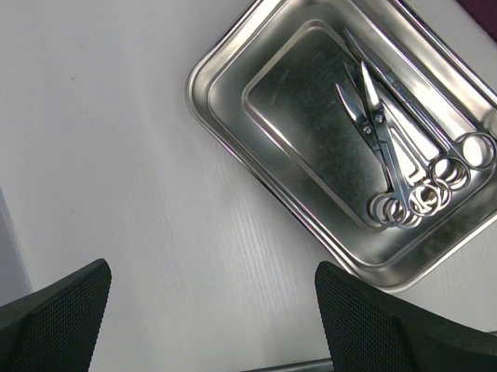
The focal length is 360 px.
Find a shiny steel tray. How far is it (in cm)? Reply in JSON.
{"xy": [261, 93], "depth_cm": 31.2}
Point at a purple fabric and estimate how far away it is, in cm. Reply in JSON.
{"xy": [486, 6], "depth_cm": 27.0}
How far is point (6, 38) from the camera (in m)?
0.35
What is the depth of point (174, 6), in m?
0.31
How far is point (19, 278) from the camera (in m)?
0.39
